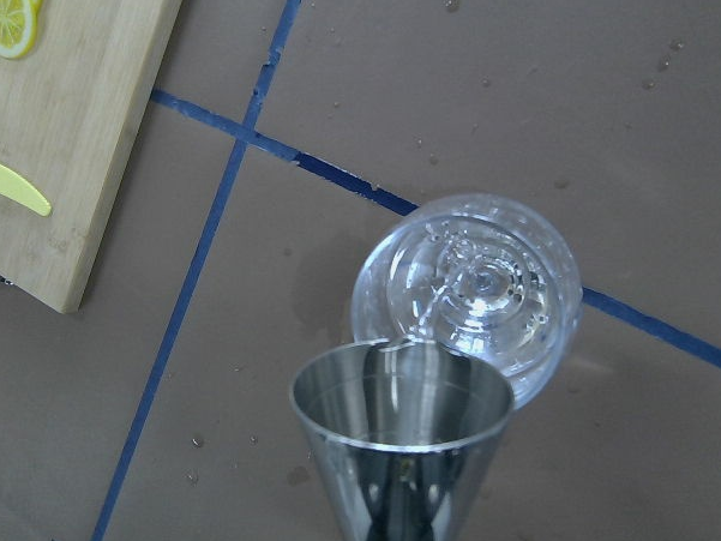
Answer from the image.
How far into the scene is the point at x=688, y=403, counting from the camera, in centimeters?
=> About 32.5 cm.
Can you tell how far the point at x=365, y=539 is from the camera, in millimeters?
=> About 174 mm.
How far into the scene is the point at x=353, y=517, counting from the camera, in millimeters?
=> About 175 mm.
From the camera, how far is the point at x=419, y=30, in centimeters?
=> About 35.4 cm.
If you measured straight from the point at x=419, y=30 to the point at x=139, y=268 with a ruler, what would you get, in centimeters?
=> About 26.8 cm.
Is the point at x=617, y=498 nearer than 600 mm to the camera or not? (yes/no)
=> Yes.
